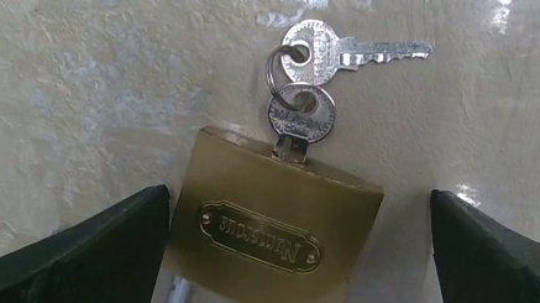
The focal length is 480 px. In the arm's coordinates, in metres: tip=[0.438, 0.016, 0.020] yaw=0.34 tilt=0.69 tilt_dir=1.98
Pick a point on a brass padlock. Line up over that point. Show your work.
Brass padlock: pixel (273, 239)
Going straight down, the gripper lands at: (300, 202)
Offset right in the image ≈ -0.007 m
Offset up in the image ≈ -0.007 m
Image right, in the arm's axes = (cos(yaw), sin(yaw)) = (cos(0.34), sin(0.34)) = (0.943, 0.333)
Image up, in the arm's axes = (-sin(yaw), cos(yaw)) = (-0.333, 0.943)
Move = offset right × image right + offset up × image up = -0.007 × (0.943, 0.333) + (-0.007) × (-0.333, 0.943) = (-0.004, -0.009) m
Target = tip + move = (0.438, 0.016) + (-0.004, -0.009) = (0.434, 0.007) m
Length of the move = √((-0.004)² + (-0.009)²) = 0.010 m
Lined up before moving (within 0.02 m)? 0.010 < 0.02, so yes
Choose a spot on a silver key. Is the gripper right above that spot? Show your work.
Silver key: pixel (303, 114)
Going straight down, the gripper lands at: (300, 202)
Offset right in the image ≈ 0.000 m
Offset up in the image ≈ 0.027 m
Image right, in the arm's axes = (cos(yaw), sin(yaw)) = (cos(0.34), sin(0.34)) = (0.943, 0.333)
Image up, in the arm's axes = (-sin(yaw), cos(yaw)) = (-0.333, 0.943)
Move = offset right × image right + offset up × image up = 0.000 × (0.943, 0.333) + 0.027 × (-0.333, 0.943) = (-0.009, 0.025) m
Target = tip + move = (0.438, 0.016) + (-0.009, 0.025) = (0.429, 0.041) m
Length of the move = √((-0.009)² + 0.025²) = 0.027 m
Lined up (within 0.02 m)? 0.027 ≥ 0.02, so no
